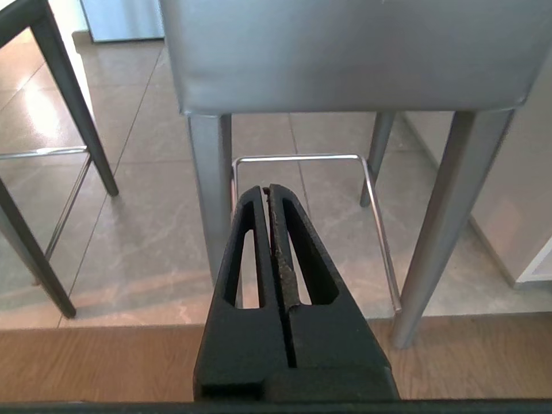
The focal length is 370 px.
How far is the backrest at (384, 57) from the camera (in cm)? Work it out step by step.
Actual span ≈ 35.3 cm
Endpoints: (170, 57), (544, 57)
Apparent span = 544 - 170 = 374 px
Distance = focal length × actual span / apparent span = 370 × 35.3 / 374 = 34.9 cm
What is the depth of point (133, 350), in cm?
74.6
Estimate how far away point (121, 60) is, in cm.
181.3
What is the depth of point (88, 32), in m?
2.10
